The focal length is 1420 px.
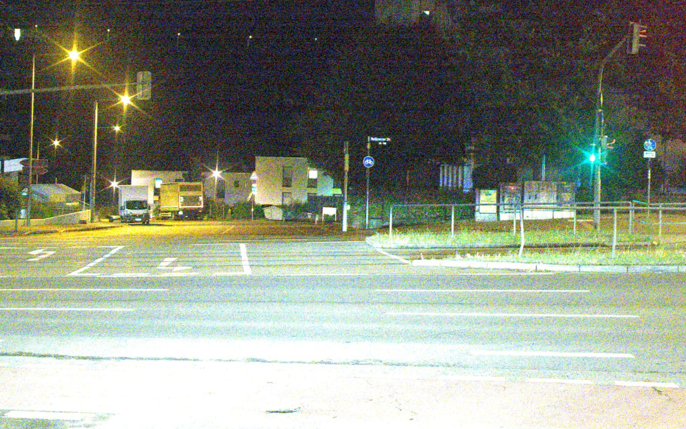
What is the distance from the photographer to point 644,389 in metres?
11.4

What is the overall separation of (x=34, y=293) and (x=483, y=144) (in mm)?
44854

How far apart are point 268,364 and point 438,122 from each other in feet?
151

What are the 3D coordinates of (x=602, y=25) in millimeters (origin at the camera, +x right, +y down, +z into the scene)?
(9468, -6839, 51976)

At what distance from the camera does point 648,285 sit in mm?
21132

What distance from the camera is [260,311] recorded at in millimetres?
17262

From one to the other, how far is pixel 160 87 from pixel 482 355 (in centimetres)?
4046

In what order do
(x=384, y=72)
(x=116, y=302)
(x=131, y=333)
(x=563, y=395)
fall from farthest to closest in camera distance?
(x=384, y=72) > (x=116, y=302) > (x=131, y=333) > (x=563, y=395)

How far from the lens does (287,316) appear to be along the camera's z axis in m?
16.7

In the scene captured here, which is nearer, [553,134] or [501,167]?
[553,134]

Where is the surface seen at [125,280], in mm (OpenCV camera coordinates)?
(-3460, 1049, 22626)

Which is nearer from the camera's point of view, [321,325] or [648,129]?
[321,325]

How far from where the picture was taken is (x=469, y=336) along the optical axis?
48.9 feet

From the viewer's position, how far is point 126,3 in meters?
31.2

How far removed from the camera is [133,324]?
15727 mm

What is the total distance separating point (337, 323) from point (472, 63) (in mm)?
41650

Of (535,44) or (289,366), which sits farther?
(535,44)

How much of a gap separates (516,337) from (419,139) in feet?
141

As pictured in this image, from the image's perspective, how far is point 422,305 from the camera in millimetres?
18465

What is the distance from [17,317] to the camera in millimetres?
16163

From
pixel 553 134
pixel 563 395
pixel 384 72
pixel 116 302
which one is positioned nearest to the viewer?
pixel 563 395

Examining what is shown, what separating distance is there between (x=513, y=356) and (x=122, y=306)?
6.24 meters

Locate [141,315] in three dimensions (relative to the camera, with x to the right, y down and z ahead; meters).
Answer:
(-2.35, 1.17, 16.56)
